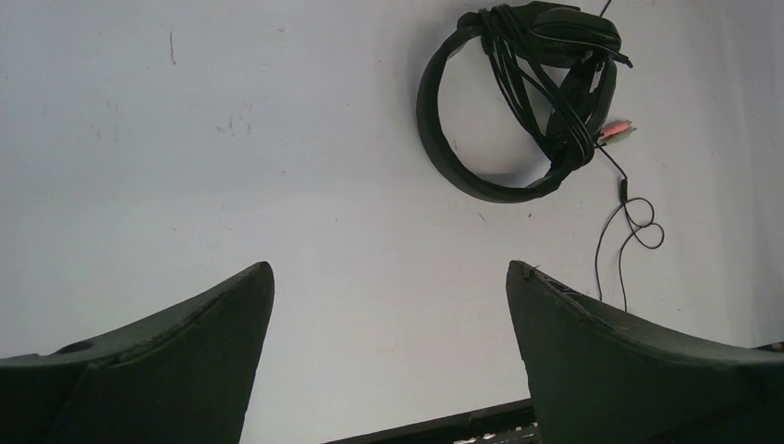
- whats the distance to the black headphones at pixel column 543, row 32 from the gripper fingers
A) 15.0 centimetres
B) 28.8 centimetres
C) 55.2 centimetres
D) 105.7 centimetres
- B
